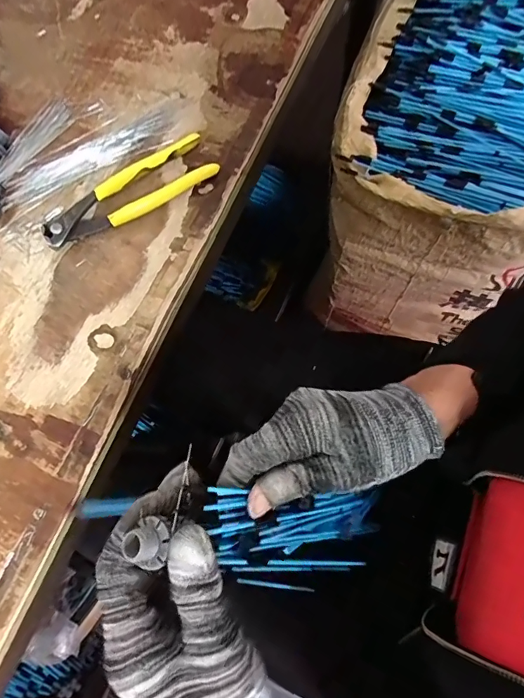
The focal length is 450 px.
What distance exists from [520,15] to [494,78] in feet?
0.246

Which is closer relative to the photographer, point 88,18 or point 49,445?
point 49,445

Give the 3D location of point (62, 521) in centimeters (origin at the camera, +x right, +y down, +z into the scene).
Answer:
(-15.5, 13.5, 35.1)

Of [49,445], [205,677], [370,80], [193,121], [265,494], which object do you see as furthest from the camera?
[370,80]

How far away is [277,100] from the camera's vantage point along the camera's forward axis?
426 millimetres

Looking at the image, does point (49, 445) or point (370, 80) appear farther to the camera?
point (370, 80)

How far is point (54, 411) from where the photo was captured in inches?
14.73

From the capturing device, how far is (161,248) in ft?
1.315

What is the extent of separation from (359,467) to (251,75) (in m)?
0.382

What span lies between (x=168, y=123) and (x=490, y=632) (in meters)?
0.464

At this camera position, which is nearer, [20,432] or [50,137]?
[20,432]

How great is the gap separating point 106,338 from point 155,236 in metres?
0.102

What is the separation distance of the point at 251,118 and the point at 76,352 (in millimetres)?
268

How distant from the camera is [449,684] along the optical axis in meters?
0.432

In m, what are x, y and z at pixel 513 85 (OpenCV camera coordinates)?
(0.273, -0.287, 0.488)

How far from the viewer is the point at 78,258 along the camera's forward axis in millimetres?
408

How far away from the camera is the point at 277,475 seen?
267 mm

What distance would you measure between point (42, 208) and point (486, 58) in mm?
489

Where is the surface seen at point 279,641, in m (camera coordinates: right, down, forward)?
(0.018, 0.298, 0.458)

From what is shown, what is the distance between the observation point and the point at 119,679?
0.200 metres

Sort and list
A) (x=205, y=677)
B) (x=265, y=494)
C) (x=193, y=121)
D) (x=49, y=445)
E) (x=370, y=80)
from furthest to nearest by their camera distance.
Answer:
1. (x=370, y=80)
2. (x=193, y=121)
3. (x=49, y=445)
4. (x=265, y=494)
5. (x=205, y=677)

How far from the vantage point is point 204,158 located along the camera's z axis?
0.420 m

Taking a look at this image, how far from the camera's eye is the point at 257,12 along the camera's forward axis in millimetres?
448
